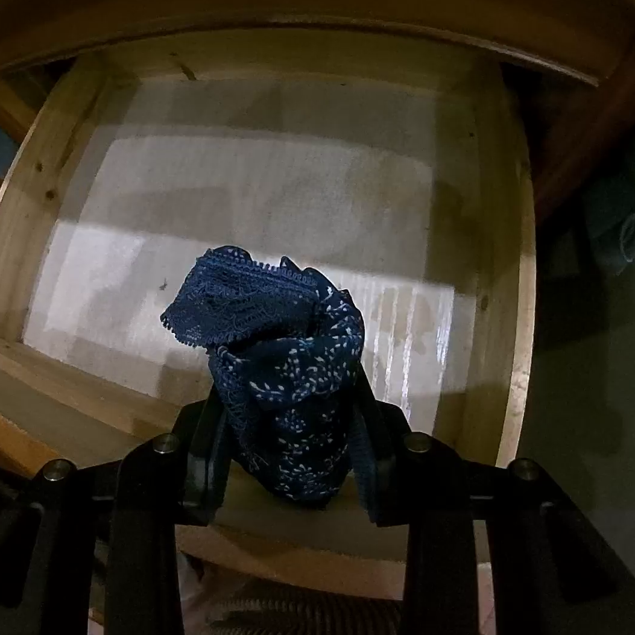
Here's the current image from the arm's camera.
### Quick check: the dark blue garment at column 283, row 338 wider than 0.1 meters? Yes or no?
no

